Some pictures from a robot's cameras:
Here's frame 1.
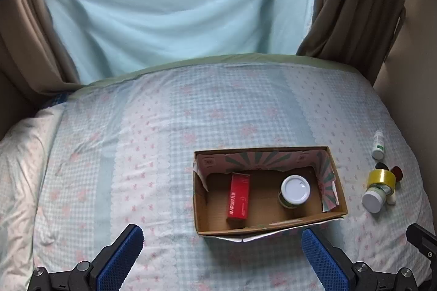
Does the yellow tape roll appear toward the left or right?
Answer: right
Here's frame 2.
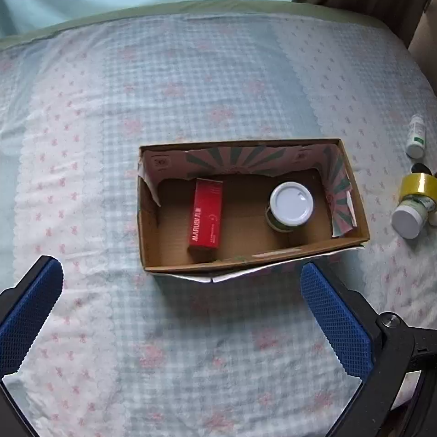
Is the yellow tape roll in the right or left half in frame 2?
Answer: right
